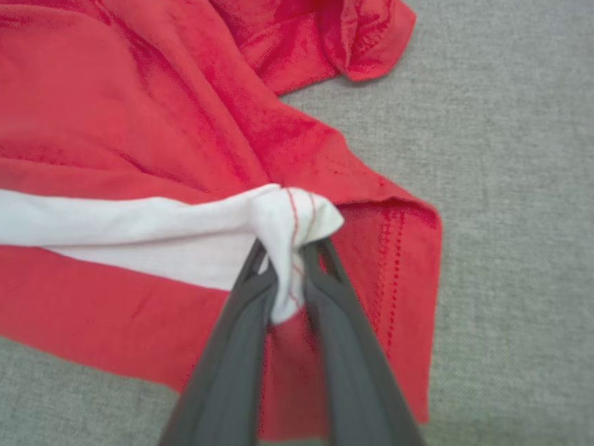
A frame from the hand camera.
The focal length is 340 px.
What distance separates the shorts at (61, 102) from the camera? approximately 13.3 centimetres
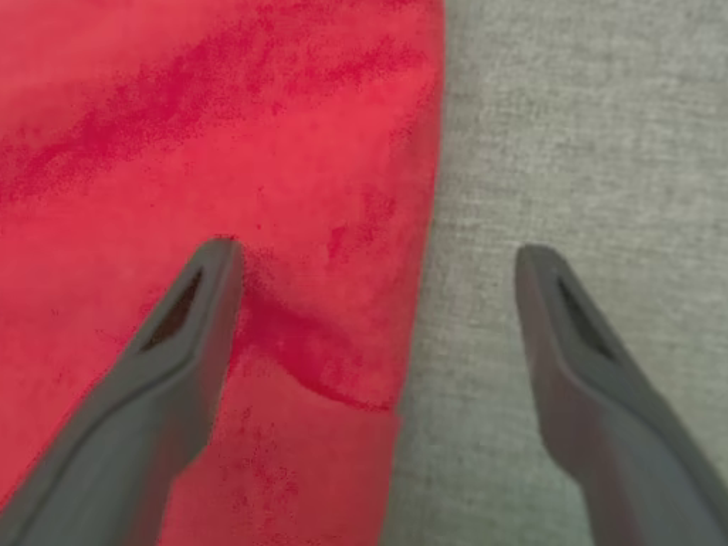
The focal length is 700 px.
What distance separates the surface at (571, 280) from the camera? approximately 9.6 centimetres
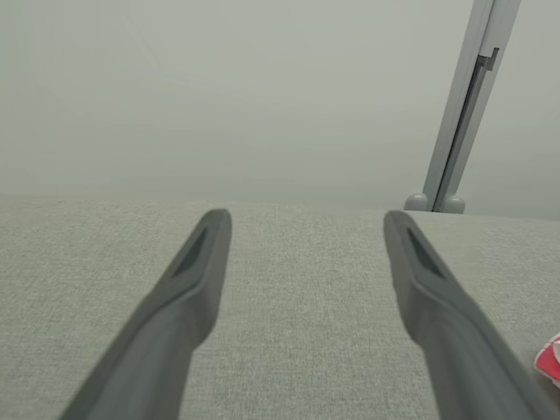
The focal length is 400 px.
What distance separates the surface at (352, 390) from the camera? approximately 22.6 centimetres
